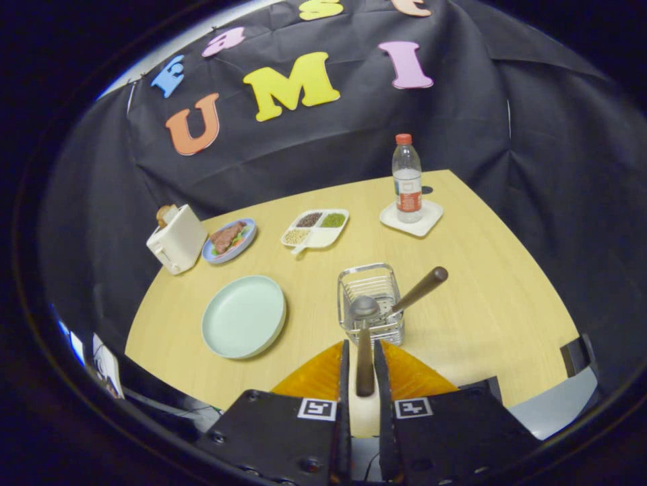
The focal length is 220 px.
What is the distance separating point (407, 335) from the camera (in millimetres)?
271

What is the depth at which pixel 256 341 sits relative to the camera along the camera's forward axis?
34.1 centimetres

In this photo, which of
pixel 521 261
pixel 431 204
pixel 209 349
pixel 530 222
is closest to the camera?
pixel 521 261

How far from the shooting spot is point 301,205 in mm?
754

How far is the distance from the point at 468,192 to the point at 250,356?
0.71 m

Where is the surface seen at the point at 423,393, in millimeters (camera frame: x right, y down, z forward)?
(39, 76, 64)

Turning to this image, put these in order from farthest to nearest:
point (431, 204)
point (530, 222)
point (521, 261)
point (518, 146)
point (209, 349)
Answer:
point (530, 222) → point (518, 146) → point (431, 204) → point (209, 349) → point (521, 261)

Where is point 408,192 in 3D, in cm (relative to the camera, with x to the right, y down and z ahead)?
(17.3, -12.4, 41.8)

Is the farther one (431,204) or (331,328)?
(431,204)

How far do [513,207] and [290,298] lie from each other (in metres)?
1.06

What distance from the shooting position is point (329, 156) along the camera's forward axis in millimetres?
881

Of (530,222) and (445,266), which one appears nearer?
(445,266)

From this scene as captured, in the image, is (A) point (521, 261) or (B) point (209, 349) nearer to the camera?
(A) point (521, 261)

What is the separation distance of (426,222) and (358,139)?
583 millimetres

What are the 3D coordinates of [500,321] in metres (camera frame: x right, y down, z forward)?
(0.252, 0.135, 0.218)

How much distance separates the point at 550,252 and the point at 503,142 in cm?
61.9

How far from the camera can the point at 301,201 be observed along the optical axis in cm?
78.3

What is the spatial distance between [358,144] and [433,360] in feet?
2.94

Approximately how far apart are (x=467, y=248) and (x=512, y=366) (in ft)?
0.92

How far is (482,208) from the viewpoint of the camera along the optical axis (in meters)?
0.44

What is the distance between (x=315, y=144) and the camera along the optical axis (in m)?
0.85

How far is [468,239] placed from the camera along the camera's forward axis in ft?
1.24

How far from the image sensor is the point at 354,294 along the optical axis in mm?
302
